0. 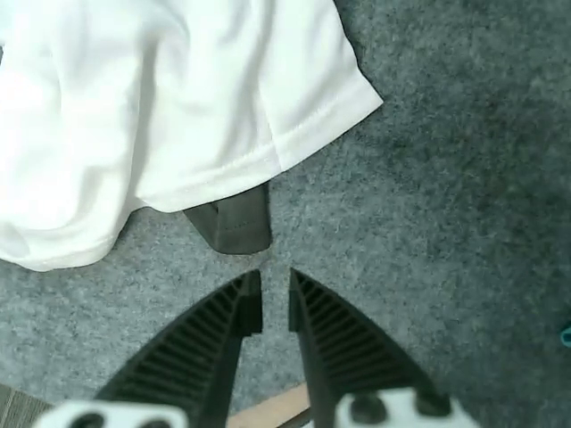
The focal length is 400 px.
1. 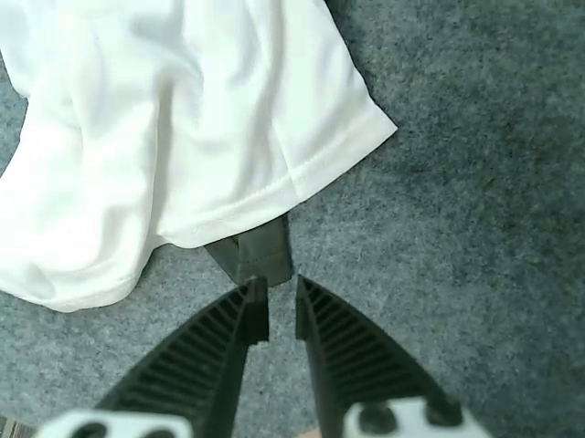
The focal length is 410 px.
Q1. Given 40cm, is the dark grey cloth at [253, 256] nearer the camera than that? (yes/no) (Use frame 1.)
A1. Yes.

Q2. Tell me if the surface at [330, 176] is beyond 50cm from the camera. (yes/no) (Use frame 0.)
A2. No.

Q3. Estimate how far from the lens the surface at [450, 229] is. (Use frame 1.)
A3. It's roughly 23.0cm from the lens.

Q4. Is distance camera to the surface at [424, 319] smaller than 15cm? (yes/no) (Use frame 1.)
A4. No.

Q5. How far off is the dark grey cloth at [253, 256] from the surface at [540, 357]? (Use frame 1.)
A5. Somewhere around 17.3cm.

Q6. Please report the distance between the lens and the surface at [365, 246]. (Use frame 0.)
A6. That's 23.3cm.

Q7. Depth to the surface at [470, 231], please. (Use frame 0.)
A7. The camera is 23.1cm from the surface at [470, 231].

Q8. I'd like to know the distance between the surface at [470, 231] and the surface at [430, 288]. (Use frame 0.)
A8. 4.0cm

